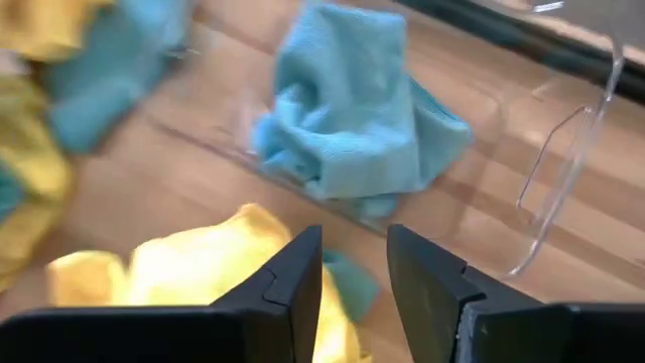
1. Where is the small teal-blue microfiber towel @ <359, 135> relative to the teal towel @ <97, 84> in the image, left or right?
right
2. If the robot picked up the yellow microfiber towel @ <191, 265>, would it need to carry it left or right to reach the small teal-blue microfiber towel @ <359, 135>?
right
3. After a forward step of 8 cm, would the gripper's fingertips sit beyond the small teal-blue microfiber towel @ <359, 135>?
no
